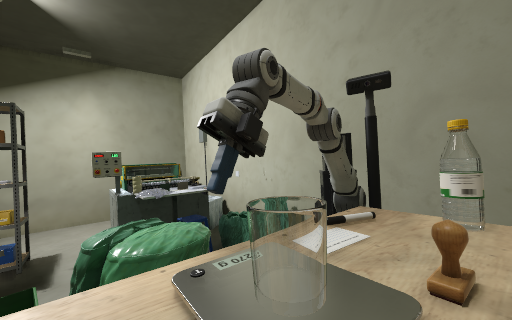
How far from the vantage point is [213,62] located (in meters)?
4.164

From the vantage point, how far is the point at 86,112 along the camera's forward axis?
14.353 feet

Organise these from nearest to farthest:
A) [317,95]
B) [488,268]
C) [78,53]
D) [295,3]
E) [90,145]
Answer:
[488,268] < [317,95] < [295,3] < [78,53] < [90,145]

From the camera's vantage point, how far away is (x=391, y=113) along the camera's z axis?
69.70 inches

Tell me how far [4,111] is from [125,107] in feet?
7.374

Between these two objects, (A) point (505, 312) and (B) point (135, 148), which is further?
(B) point (135, 148)

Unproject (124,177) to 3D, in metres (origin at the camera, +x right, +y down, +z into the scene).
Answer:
(-1.901, 0.253, 3.219)

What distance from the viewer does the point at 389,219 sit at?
0.529m

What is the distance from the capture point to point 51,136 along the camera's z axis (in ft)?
13.305

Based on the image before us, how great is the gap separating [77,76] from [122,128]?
1.207 metres

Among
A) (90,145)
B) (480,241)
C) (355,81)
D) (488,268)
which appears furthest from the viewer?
(90,145)

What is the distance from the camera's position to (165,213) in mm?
2871

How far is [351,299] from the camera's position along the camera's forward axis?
0.211m

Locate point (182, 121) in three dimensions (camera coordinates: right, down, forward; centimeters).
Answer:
(-182.0, -95.3, 551.4)

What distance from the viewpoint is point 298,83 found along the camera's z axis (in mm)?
499

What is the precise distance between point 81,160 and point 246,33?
3.872 m

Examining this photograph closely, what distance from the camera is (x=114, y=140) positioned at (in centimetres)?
463.9

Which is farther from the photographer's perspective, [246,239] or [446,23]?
[246,239]

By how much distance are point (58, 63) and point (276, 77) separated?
18.147 ft

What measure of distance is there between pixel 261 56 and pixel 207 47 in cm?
428.9

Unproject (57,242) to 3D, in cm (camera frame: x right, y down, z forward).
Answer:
(-294.0, 122.2, 329.9)

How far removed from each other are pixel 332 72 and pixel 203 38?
2619mm

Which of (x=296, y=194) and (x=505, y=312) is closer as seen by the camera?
(x=505, y=312)
